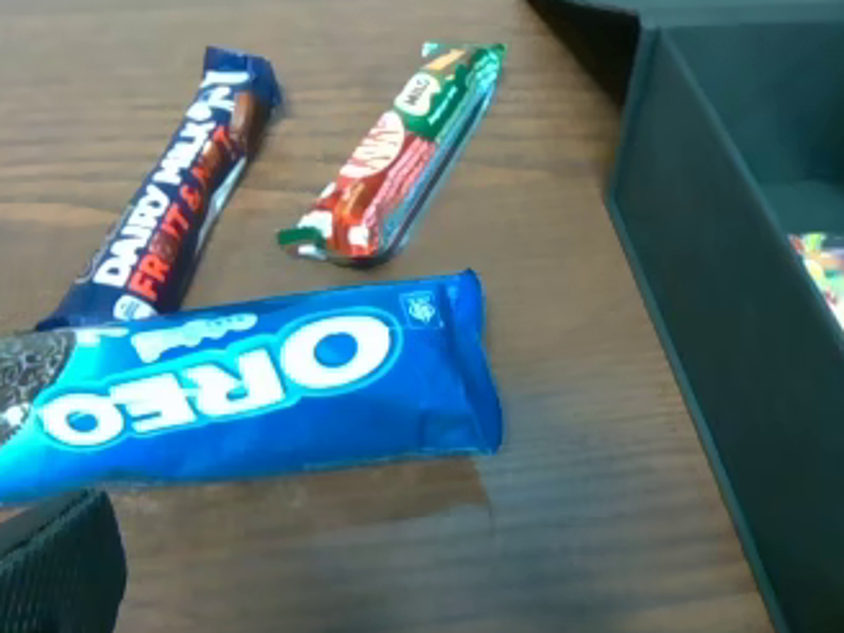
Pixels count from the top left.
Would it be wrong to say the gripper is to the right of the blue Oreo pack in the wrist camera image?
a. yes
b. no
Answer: b. no
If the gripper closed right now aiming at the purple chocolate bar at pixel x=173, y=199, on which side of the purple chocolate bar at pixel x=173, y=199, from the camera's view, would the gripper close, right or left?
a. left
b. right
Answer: b. right
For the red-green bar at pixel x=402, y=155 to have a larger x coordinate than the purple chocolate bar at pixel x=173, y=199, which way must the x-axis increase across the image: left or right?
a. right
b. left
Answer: a. right
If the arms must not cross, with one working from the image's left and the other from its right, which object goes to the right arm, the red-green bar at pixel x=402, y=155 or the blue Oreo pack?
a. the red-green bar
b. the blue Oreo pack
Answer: a. the red-green bar
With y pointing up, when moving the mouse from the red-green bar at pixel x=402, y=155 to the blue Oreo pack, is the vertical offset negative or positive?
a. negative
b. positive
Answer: a. negative
